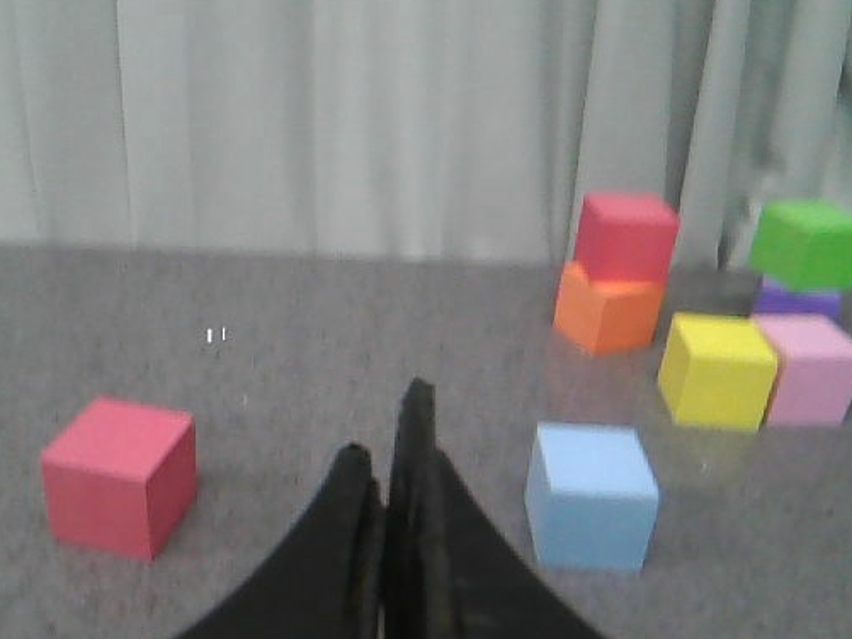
In this photo, which way must the purple cube at pixel (x=776, y=299) travel vertically to reach the pink-red cube at pixel (x=118, y=469): up or down?
A) down B) up
-> A
Is the 7 cm opening of the gripper wide enough for the pink-red cube at pixel (x=118, y=469)?
A) No B) Yes
-> A
In relation to the purple cube at pixel (x=776, y=299), is the pink-red cube at pixel (x=118, y=469) right or left in the image?
A) right B) left
-> B
To get the purple cube at pixel (x=776, y=299) over to the pink-red cube at pixel (x=118, y=469), would it have to move closer to the camera or farther from the camera?
A) closer B) farther
-> A
